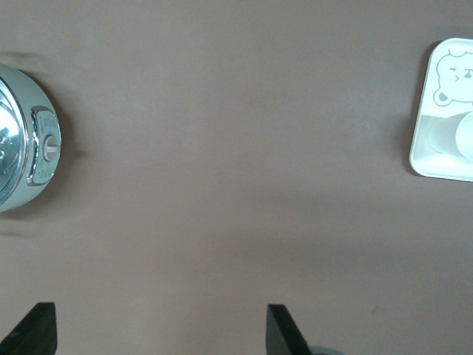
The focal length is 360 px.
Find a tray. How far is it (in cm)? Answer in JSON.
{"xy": [425, 151], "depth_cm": 58.8}
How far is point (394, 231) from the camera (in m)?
0.618
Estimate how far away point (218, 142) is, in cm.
61.4
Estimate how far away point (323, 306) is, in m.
0.644
